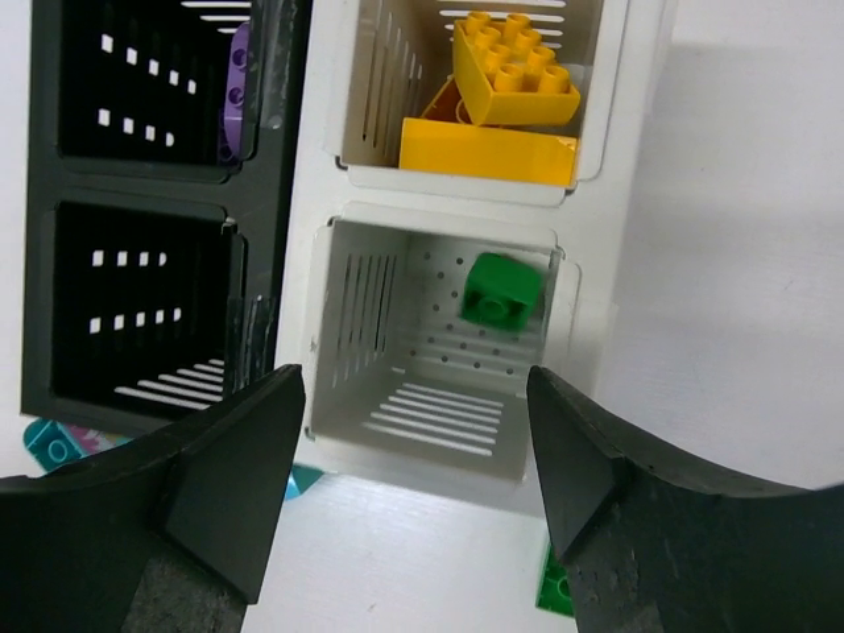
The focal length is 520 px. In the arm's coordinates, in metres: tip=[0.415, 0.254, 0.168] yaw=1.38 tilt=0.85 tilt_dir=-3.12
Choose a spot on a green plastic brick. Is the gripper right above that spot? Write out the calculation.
Green plastic brick: at (501, 293)
Where the gripper would land: (479, 338)
Offset right in the image ≈ 0.014 m
Offset up in the image ≈ 0.023 m
Image right, in the arm's axes = (cos(yaw), sin(yaw)) = (cos(1.38), sin(1.38)) = (0.190, 0.982)
Image up, in the arm's axes = (-sin(yaw), cos(yaw)) = (-0.982, 0.190)
Move = offset right × image right + offset up × image up = 0.014 × (0.190, 0.982) + 0.023 × (-0.982, 0.190) = (-0.020, 0.018) m
Target = tip + move = (0.415, 0.254) + (-0.020, 0.018) = (0.395, 0.272) m
Length of the move = √((-0.020)² + 0.018²) = 0.027 m
Lined up (within 0.02 m)? 0.027 ≥ 0.02, so no
